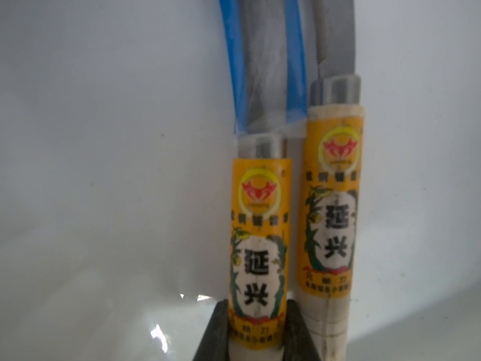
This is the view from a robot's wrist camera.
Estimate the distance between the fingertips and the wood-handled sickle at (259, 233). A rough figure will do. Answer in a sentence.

Measured at the fingertips, my distance to the wood-handled sickle at (259, 233) is 5 cm.

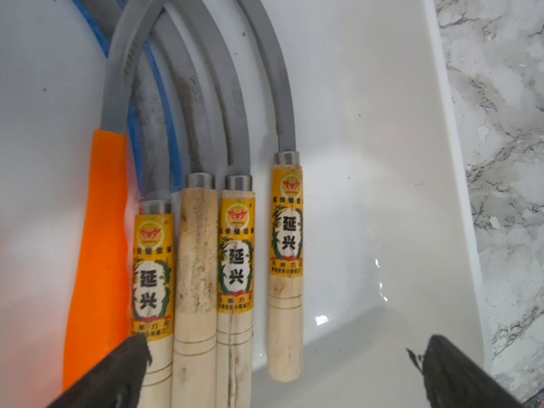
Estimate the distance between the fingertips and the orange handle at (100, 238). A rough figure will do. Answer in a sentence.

Measured at the fingertips, my distance to the orange handle at (100, 238) is 11 cm.

